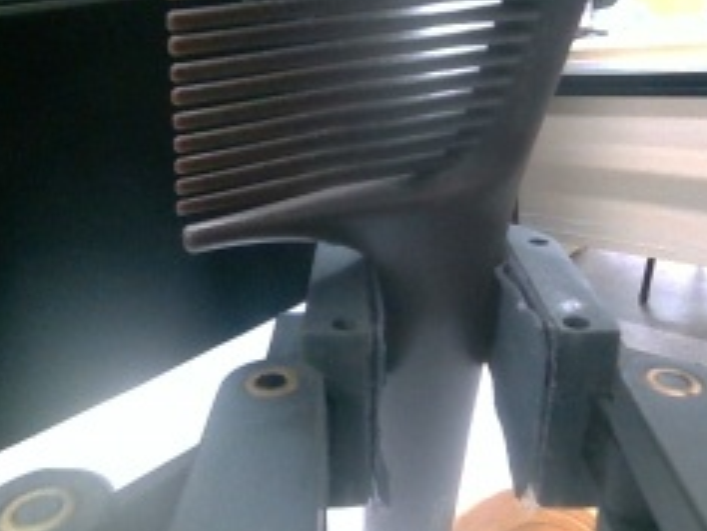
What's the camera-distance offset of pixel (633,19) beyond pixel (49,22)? 64.6 centimeters
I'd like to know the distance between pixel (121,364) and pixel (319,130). 126.4 centimeters
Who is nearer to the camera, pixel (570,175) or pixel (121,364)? Pixel (121,364)
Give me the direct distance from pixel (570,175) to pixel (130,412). 138.3 centimeters
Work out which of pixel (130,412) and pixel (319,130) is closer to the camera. Pixel (319,130)
